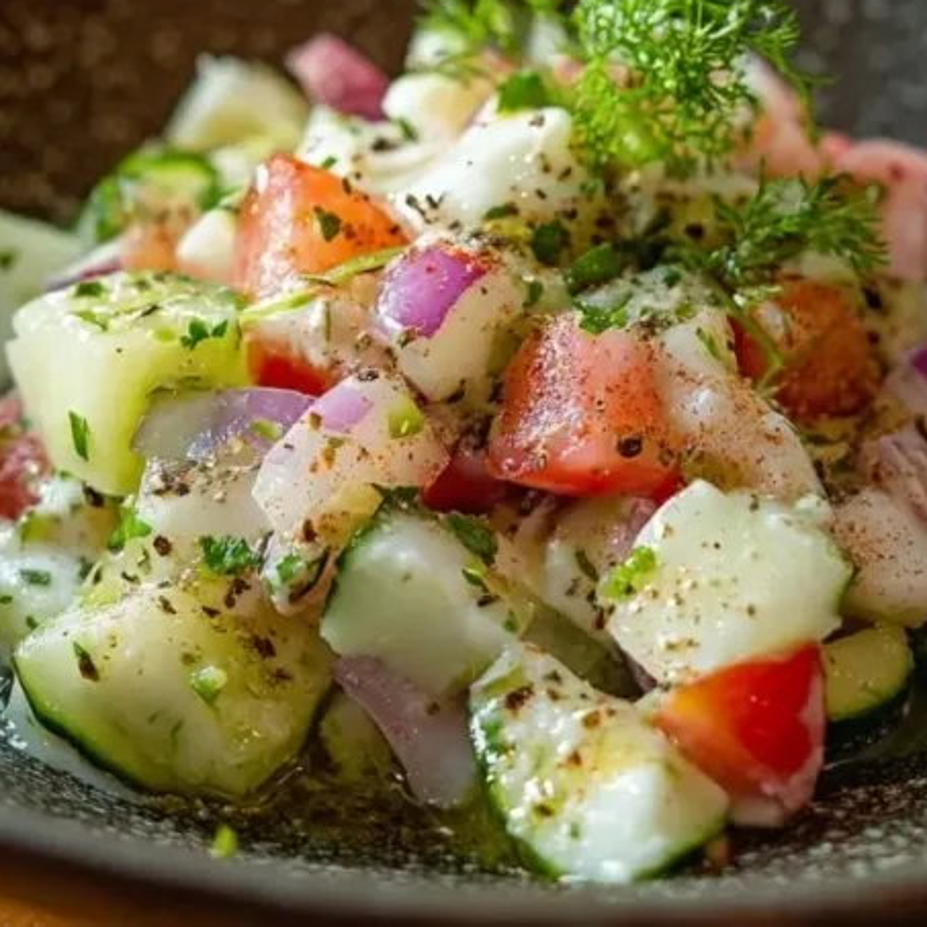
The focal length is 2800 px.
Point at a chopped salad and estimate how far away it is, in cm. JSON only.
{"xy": [512, 418], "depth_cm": 29.7}
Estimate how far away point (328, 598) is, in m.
0.28
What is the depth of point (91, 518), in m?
0.31
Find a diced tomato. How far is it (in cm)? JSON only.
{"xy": [582, 414], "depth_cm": 29.1}
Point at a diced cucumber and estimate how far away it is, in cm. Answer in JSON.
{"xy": [179, 688], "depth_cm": 28.2}
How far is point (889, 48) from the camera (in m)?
0.40
